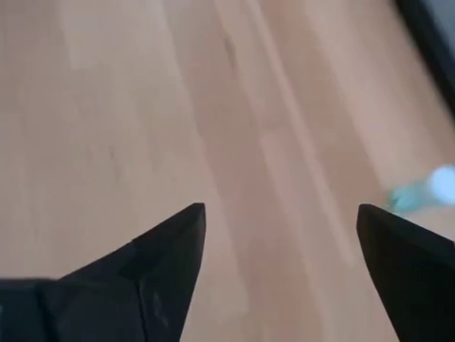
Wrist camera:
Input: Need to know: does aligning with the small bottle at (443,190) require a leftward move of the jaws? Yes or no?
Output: no
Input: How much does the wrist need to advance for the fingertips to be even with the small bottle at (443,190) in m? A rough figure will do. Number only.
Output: 0.10
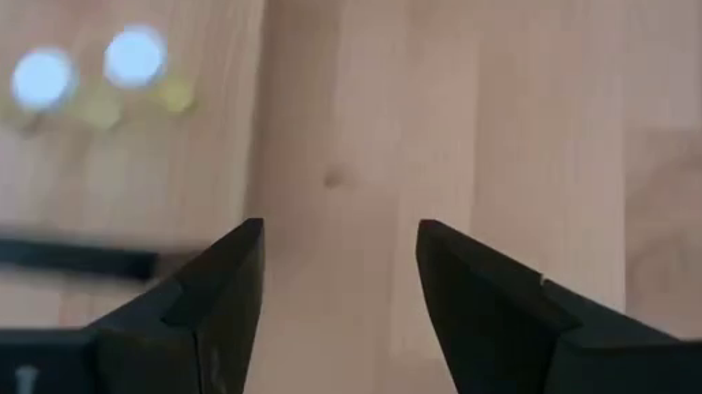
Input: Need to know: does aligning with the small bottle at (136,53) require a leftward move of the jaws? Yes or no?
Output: yes
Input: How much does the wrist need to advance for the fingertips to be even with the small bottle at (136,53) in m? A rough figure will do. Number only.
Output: 0.11
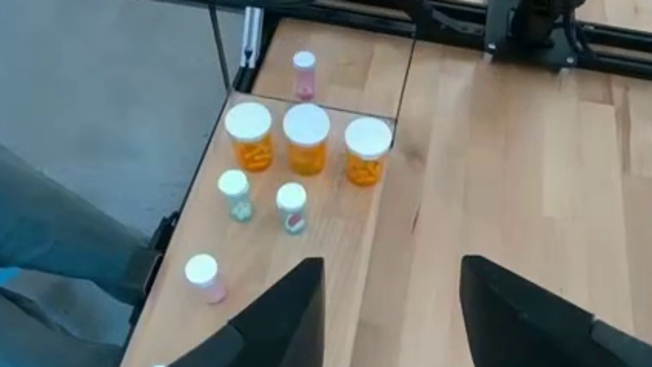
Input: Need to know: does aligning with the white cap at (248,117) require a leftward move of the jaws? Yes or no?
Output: yes
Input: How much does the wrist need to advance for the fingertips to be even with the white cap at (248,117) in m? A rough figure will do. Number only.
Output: 0.39
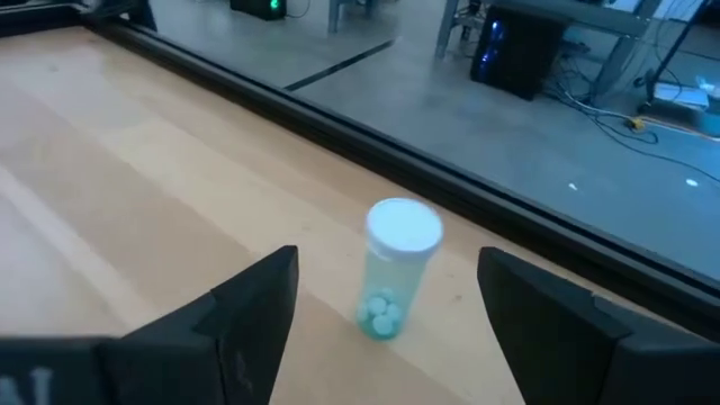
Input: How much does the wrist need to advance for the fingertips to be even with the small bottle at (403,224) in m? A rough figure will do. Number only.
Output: 0.02
